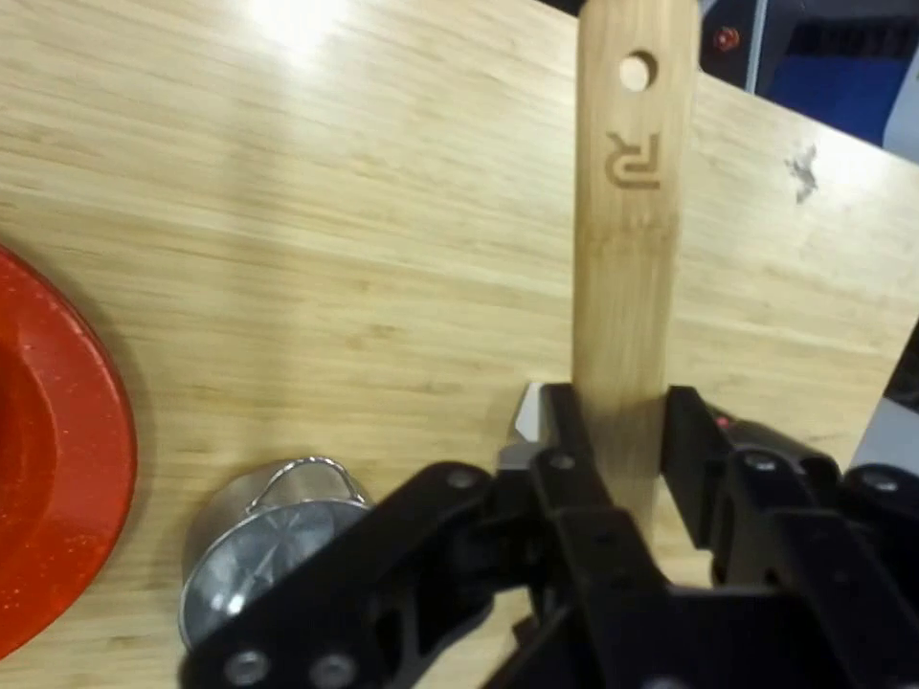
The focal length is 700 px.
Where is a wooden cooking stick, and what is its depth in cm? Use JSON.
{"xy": [637, 32], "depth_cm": 14.0}
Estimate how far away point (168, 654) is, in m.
0.428
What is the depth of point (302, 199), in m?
0.360
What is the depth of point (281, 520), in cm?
37.2
